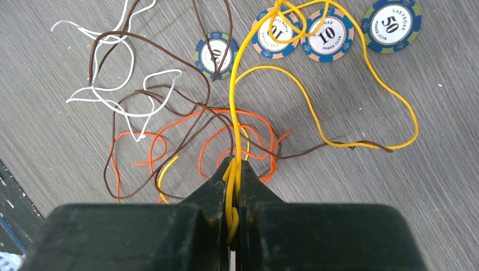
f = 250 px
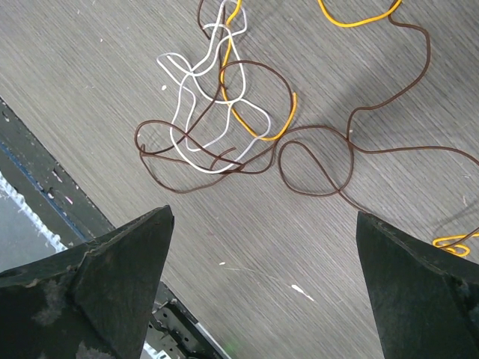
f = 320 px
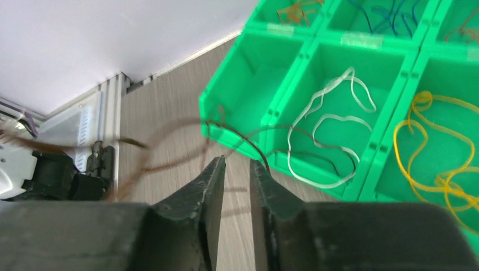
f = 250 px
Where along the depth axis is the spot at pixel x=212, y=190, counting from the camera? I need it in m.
approx. 0.11 m
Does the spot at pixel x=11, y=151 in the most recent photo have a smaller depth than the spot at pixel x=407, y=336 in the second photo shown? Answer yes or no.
no
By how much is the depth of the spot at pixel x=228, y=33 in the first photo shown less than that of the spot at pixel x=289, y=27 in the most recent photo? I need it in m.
0.14 m
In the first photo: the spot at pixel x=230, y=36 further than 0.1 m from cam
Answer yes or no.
yes
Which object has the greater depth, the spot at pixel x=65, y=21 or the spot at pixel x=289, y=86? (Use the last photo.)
the spot at pixel x=65, y=21
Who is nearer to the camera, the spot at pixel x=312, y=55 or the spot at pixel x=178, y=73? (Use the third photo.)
the spot at pixel x=312, y=55
